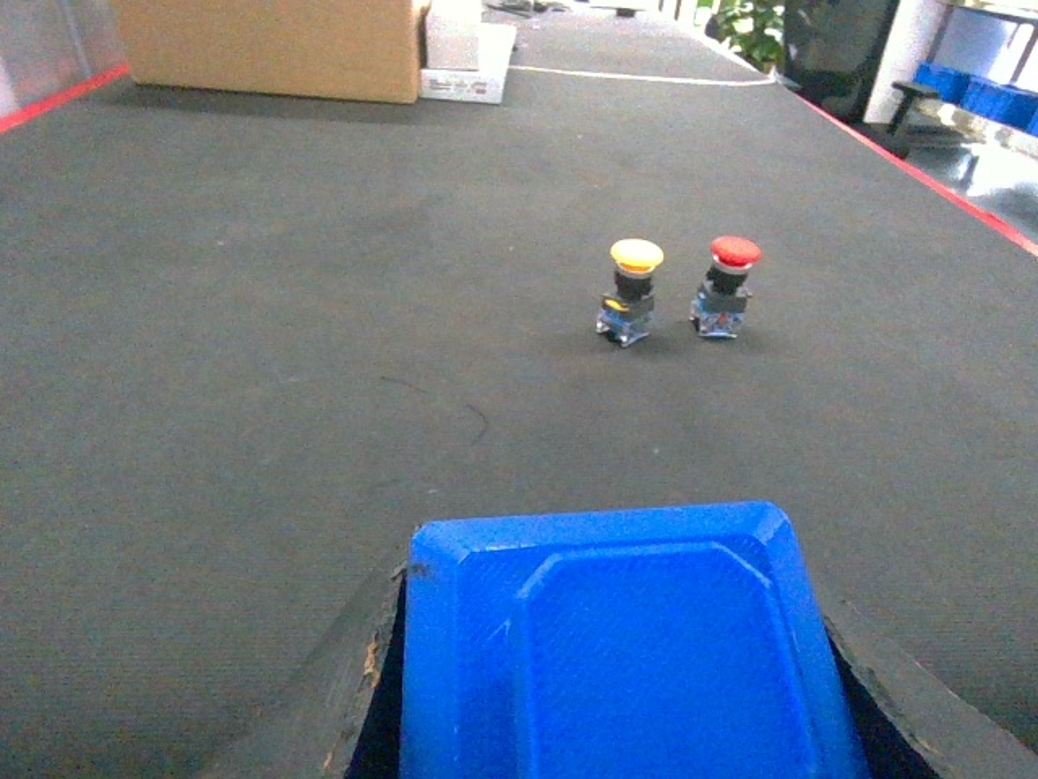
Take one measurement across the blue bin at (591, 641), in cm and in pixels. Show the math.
Actual span: about 4.8 cm
Endpoints: (406, 641), (826, 641)
Span in pixels = 826 - 406 = 420 px
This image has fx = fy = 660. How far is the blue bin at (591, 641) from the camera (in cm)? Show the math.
Depth = focal length * actual span / span in pixels = 660 * 4.8 / 420 = 7.5 cm
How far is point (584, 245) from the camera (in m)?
0.693
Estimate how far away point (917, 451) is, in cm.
45.9
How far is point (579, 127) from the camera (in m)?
1.058
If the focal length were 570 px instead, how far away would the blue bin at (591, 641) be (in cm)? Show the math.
Depth = focal length * actual span / span in pixels = 570 * 4.8 / 420 = 6.5 cm
